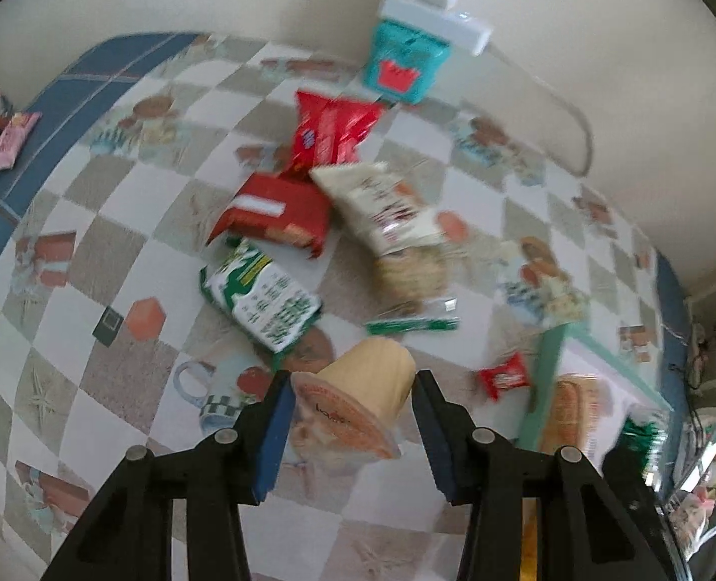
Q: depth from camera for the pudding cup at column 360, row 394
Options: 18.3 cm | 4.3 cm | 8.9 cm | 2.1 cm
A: 8.9 cm
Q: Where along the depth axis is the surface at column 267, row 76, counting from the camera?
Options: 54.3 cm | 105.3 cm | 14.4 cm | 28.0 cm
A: 28.0 cm
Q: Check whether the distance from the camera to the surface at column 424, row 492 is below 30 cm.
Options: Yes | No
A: Yes
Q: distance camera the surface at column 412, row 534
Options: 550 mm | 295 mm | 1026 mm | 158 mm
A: 158 mm
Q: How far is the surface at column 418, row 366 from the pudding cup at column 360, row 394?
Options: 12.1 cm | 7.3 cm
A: 12.1 cm
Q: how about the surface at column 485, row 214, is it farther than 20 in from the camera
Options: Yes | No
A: No
